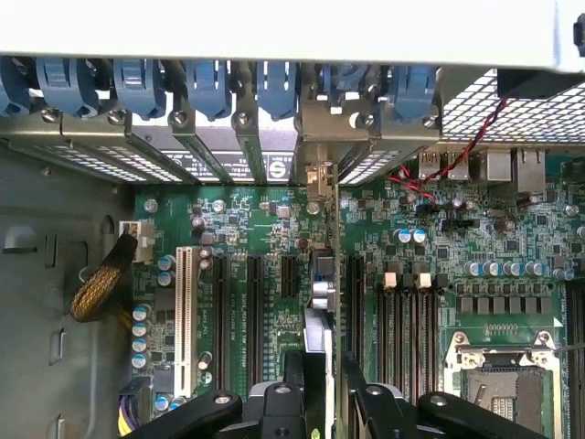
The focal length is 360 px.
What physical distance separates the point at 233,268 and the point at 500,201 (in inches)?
6.95

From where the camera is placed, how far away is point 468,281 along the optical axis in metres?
0.228

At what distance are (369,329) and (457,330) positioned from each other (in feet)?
0.184

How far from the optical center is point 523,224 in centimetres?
23.2

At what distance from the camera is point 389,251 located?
0.741 ft

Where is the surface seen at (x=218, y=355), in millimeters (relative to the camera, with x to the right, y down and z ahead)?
(-44, 80, 218)

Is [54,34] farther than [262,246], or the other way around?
[262,246]

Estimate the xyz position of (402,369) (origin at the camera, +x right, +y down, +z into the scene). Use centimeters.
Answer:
(6.9, 9.0, 22.2)

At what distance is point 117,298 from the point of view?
20.6 cm

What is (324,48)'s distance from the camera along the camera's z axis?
7.4cm

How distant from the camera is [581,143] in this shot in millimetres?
195

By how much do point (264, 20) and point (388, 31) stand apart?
0.085ft

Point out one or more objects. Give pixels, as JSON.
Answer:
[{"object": "gpu", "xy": [317, 329]}]

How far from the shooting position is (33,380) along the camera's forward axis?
5.56 inches

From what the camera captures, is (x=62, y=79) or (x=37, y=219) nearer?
(x=62, y=79)

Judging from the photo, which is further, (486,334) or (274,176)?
(486,334)

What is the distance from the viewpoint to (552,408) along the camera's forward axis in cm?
22.6

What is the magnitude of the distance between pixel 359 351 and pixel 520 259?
4.73 inches
